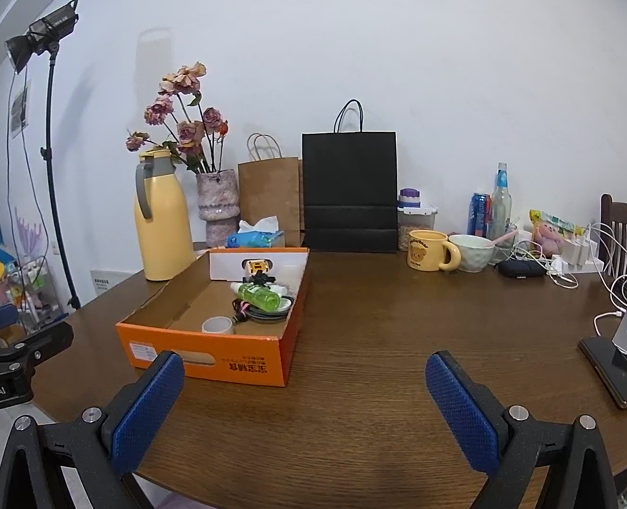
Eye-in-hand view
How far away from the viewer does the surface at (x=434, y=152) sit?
77.3 cm.

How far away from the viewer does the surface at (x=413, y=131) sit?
76.5 cm.

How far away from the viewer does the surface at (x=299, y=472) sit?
20.0 cm.

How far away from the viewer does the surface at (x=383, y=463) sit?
20.4 cm.

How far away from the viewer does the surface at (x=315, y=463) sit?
21.0 cm.

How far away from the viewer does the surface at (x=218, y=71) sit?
80.1 cm.

